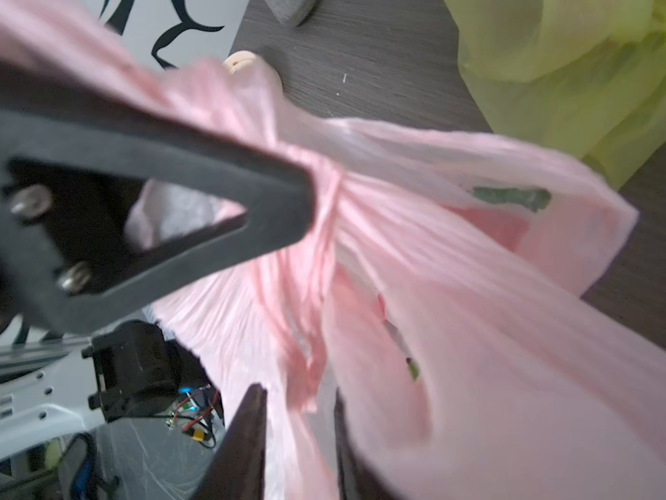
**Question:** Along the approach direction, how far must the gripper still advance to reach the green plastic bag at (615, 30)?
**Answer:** The along-axis distance from the fingertips to the green plastic bag at (615, 30) works out to 89 mm.

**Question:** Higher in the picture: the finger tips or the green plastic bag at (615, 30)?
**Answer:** In the picture, the green plastic bag at (615, 30) appears higher than the finger tips.

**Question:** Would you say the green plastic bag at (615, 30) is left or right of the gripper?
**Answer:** The side of the gripper that the green plastic bag at (615, 30) is on is the right.

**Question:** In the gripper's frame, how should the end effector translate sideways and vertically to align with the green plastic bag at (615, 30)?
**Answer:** The in-plane displacement from the gripper axis to the green plastic bag at (615, 30) amounts to 126 mm right and 94 mm up.

